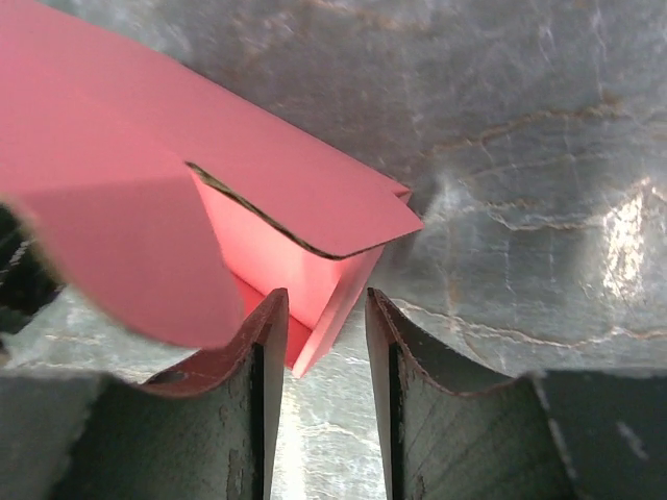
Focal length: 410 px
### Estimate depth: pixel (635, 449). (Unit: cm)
3.0 centimetres from the camera.

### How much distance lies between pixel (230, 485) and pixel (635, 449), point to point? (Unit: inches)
Looks like 2.5 inches.

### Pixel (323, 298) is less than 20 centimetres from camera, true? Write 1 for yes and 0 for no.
1

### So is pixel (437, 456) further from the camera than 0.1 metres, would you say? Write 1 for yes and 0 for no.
0

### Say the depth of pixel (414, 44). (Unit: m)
0.134 metres or so.

